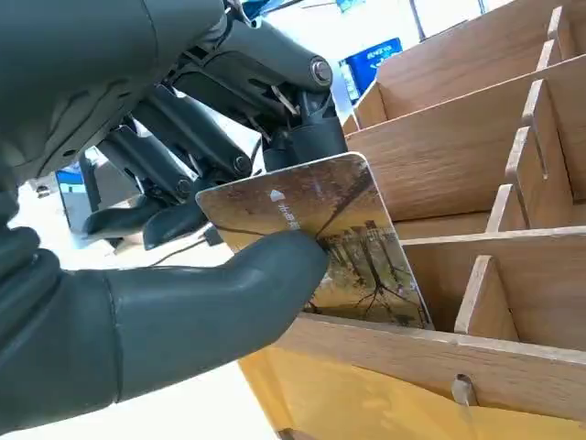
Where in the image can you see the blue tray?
I can't answer that: there isn't a blue tray in the photo.
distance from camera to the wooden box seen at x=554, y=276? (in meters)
0.095 meters
